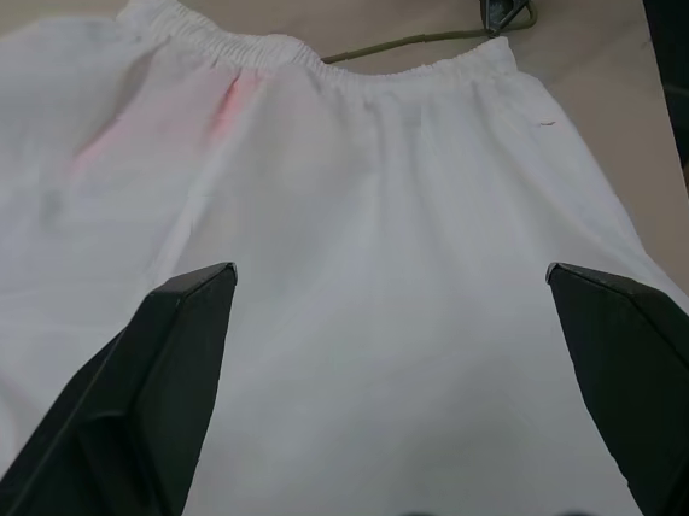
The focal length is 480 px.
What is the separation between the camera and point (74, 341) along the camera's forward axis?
0.580 ft

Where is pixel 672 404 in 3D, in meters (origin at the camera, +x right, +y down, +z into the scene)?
(0.047, 0.021, 0.067)

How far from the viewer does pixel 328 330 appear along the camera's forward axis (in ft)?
0.582

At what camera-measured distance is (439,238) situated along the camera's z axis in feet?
0.668

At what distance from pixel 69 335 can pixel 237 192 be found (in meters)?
0.090

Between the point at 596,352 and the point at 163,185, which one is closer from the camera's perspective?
the point at 596,352

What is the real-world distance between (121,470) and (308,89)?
245mm

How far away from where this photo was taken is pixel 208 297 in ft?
0.284

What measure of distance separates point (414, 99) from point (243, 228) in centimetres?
13.1

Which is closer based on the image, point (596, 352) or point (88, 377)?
point (88, 377)

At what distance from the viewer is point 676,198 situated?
222 mm

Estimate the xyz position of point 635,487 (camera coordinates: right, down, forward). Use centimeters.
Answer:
(4.6, 3.7, 7.5)

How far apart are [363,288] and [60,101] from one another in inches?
8.33

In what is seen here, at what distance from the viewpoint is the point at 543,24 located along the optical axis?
0.332 meters

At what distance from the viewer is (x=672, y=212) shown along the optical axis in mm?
217

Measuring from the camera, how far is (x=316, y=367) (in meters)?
0.169

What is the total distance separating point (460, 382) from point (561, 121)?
0.538 feet

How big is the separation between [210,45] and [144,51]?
0.040 m

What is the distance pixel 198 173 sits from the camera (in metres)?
0.233

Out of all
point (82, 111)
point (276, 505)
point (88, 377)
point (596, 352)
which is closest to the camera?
point (88, 377)

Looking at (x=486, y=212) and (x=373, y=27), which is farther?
(x=373, y=27)

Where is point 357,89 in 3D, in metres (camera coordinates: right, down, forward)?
(0.008, -0.098, 0.275)

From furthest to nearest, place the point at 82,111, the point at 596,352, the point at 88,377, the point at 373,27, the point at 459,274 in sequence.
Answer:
the point at 373,27 → the point at 82,111 → the point at 459,274 → the point at 596,352 → the point at 88,377
